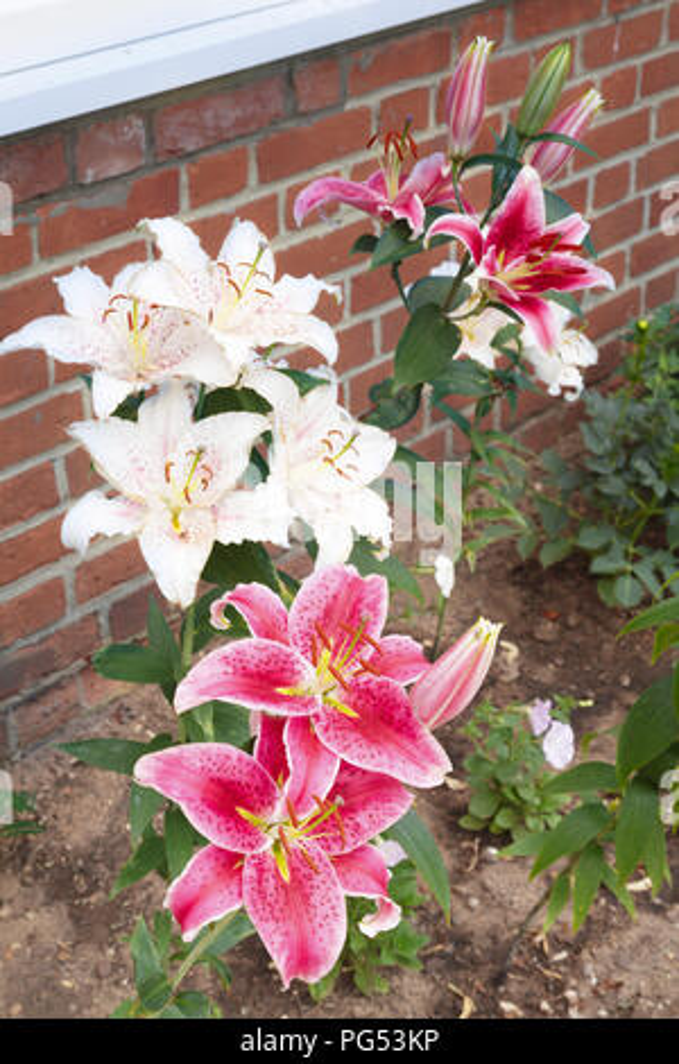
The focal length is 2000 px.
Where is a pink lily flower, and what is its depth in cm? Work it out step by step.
Location: (327, 673)
Edges: (222, 601), (449, 761)
Size in the image = √((449 - 222)² + (761 - 601)²) = 278 px
True size ≈ 19.6 cm
Distance from the camera = focal length × true size / size in the image = 2000 × 19.6 / 278 = 141.0 cm
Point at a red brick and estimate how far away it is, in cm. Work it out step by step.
Location: (107, 211)
Edges: (41, 236), (177, 184)
Size in the image = √((177 - 41)² + (236 - 184)²) = 146 px
True size ≈ 17.5 cm
Distance from the camera = focal length × true size / size in the image = 2000 × 17.5 / 146 = 239.7 cm
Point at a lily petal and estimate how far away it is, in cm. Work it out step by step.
Location: (297, 911)
Edges: (270, 852), (315, 981)
Size in the image = √((315 - 270)² + (981 - 852)²) = 137 px
True size ≈ 9.4 cm
Distance from the camera = focal length × true size / size in the image = 2000 × 9.4 / 137 = 137.2 cm
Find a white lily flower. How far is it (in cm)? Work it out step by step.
Location: (175, 487)
Edges: (71, 433), (288, 515)
Size in the image = √((288 - 71)² + (515 - 433)²) = 232 px
True size ≈ 17.1 cm
Distance from the camera = focal length × true size / size in the image = 2000 × 17.1 / 232 = 147.4 cm
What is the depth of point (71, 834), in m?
2.547
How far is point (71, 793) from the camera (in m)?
2.615
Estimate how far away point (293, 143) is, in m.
2.622
